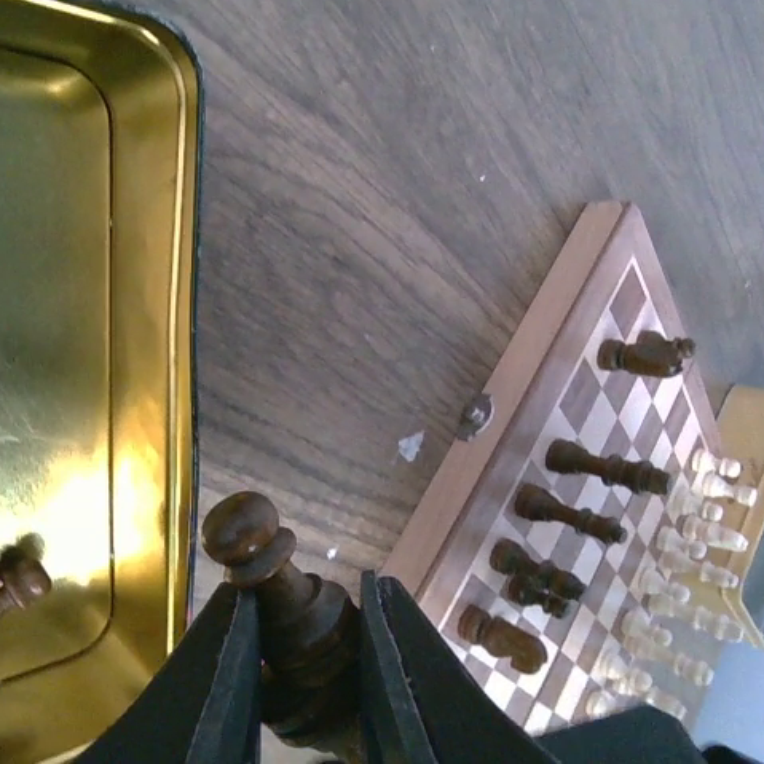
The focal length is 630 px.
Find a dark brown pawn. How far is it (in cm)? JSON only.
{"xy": [496, 635], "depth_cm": 27.4}
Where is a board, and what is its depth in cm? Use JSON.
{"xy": [603, 292], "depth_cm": 31.6}
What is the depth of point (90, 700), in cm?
17.2
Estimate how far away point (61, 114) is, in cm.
16.2
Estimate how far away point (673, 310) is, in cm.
37.2
